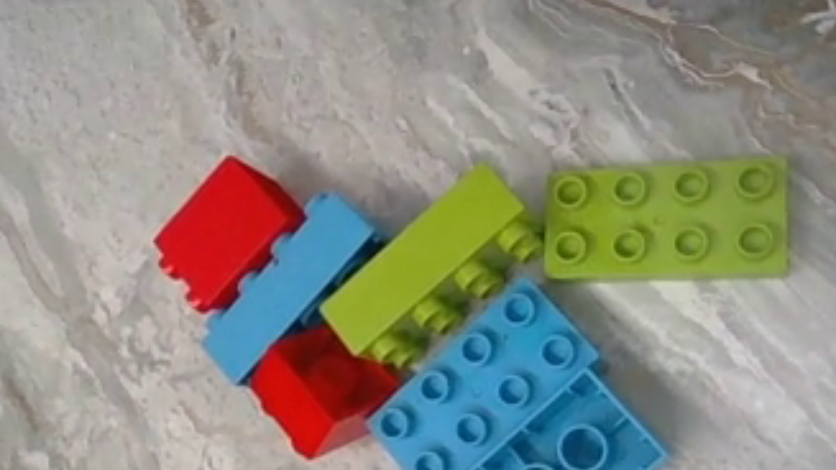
the lime green brick at column 712, row 218 width (real): 3 centimeters
depth to the lime green brick at column 712, row 218: 27 centimeters
the lime green brick at column 712, row 218 length estimate: 6 centimeters
